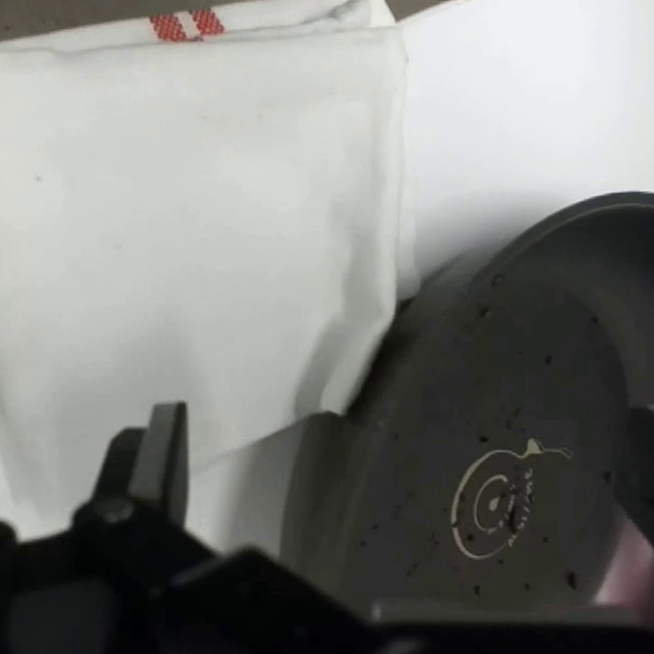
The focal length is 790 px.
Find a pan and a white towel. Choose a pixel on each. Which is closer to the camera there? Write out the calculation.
Pan: at (601, 322), depth ~ 40.7 cm
White towel: at (168, 174), depth ~ 24.6 cm
Depths: 24.6 < 40.7
Closer to the camera: white towel
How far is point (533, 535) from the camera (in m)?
0.414
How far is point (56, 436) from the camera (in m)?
0.248
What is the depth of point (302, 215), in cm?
27.3
